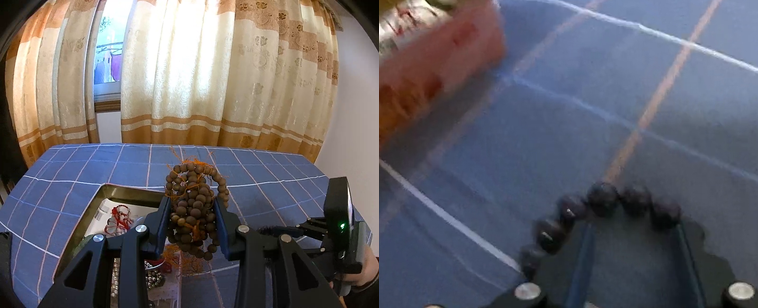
(1) Depth to the blue checked tablecloth at <744, 132>, please.
Solution: ~153 mm.
(2) how far away is the surface at <501, 219> from the blue checked tablecloth at <744, 132>
Solution: ~129 mm.
(3) Based on this photo, what's the distance between the surface at <678, 297> and the surface at <714, 15>?
Solution: ~217 mm.
(4) Depth of the surface at <501, 219> from the viewer?
Solution: ~135 mm.
(5) Depth check: which is nearer the camera, the surface at <674, 170> or the surface at <714, 15>?
Solution: The surface at <674, 170>.
(6) Distance to the surface at <699, 214> exceeds distance to the surface at <678, 297> by how much?
Solution: ~21 mm.
(7) Looking at this photo, what's the depth of the surface at <472, 219>?
Solution: ~136 mm.
